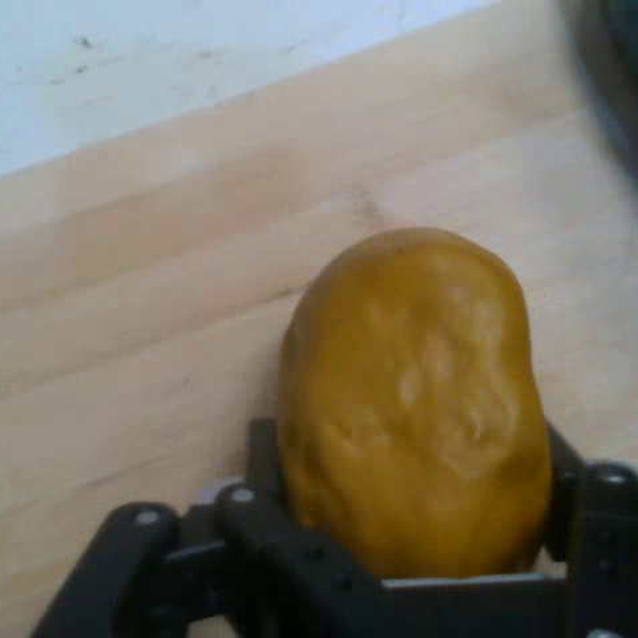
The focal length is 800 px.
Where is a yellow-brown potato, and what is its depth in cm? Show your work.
Pixel: (412, 432)
Endpoints: (280, 419), (537, 392)
Span in pixels = √((537 − 280)² + (419 − 392)²) = 258 px
Actual span ≈ 4.8 cm
Distance from the camera = focal length × actual span / span in pixels = 800 × 4.8 / 258 = 14.9 cm
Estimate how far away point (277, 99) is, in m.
0.252
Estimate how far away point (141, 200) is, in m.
0.243
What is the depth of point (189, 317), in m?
0.228
